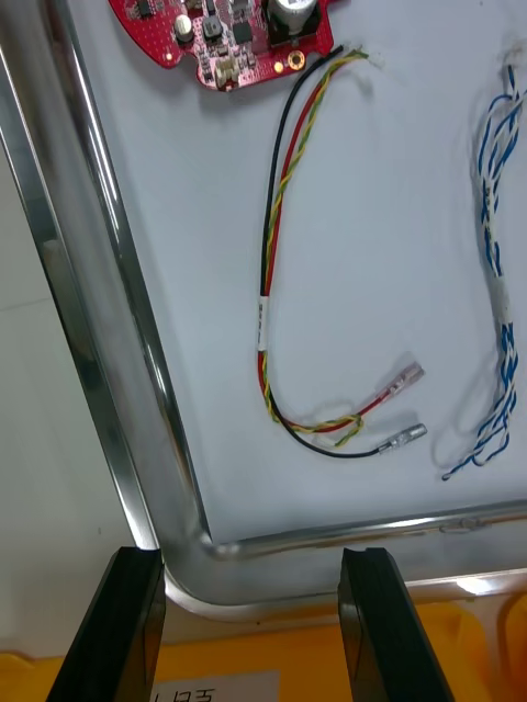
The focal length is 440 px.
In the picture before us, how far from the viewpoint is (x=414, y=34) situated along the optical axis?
0.156m

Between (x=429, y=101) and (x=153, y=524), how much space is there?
20.3cm

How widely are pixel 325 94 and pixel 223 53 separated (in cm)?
4.1

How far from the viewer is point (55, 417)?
0.698ft

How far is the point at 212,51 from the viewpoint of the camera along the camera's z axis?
0.501 ft

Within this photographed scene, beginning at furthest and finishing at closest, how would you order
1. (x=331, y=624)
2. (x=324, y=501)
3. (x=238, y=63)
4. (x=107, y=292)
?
(x=331, y=624)
(x=324, y=501)
(x=107, y=292)
(x=238, y=63)

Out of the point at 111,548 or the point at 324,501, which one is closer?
the point at 324,501

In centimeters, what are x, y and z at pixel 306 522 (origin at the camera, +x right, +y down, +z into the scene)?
(2.5, 8.3, 20.9)

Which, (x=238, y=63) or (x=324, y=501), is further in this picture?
(x=324, y=501)

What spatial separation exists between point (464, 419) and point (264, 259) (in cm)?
11.2

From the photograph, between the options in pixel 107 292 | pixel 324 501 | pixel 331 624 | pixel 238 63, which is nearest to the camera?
pixel 238 63

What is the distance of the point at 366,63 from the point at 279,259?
79mm

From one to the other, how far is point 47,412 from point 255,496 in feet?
0.360

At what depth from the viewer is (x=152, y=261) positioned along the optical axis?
18.6 cm

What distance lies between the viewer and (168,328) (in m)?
0.192

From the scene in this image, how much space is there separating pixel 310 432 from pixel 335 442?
12 mm

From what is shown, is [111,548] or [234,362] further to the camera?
[111,548]

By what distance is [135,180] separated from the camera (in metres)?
0.178

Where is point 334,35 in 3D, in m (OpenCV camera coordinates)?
(0.030, -0.117, 0.159)

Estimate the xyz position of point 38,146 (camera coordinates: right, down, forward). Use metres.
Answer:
(-0.077, -0.073, 0.153)

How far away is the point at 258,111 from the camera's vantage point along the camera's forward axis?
0.167m

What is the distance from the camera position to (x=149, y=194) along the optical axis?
17.9 centimetres

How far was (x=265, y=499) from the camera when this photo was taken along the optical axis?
0.208 meters
